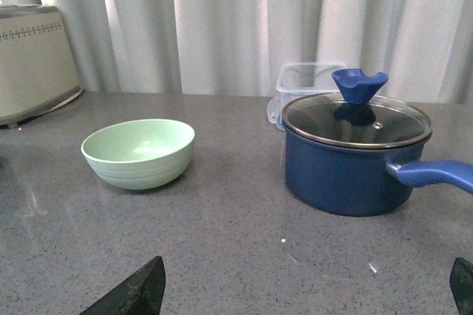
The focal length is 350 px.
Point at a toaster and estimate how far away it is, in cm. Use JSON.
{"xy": [34, 68], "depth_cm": 64.9}
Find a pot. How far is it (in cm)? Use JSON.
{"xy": [354, 164], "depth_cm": 35.0}
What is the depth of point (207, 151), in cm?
53.1
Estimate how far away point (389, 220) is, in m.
0.381
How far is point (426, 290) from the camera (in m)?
0.296
